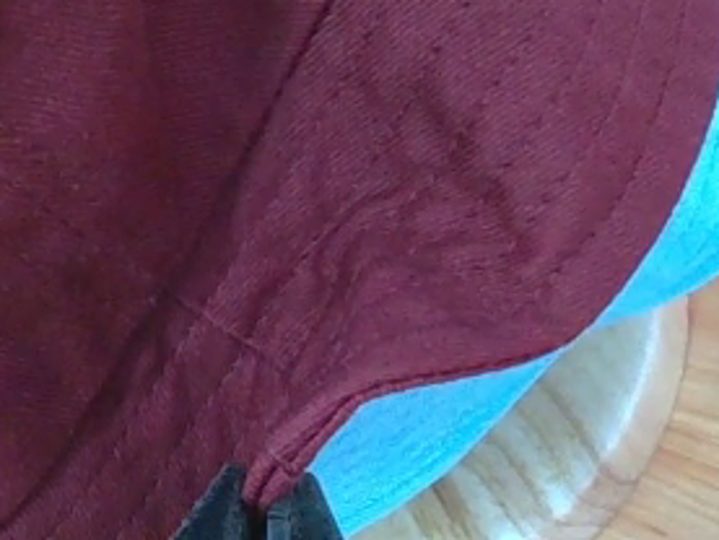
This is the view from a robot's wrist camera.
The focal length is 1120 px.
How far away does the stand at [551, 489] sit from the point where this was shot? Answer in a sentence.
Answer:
From the viewpoint of this photo, the stand at [551, 489] is 25.3 cm away.
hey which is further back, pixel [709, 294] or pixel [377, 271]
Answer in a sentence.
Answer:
As for pixel [709, 294] and pixel [377, 271], the farther away is pixel [709, 294].
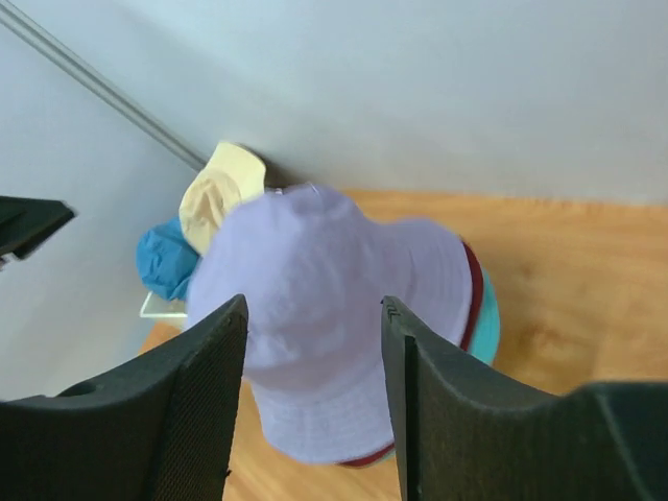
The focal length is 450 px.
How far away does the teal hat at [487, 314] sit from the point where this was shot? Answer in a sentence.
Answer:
From the viewpoint of this photo, the teal hat at [487, 314] is 34.3 cm away.
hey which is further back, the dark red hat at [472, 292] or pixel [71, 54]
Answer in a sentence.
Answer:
As for the dark red hat at [472, 292] and pixel [71, 54], the farther away is pixel [71, 54].
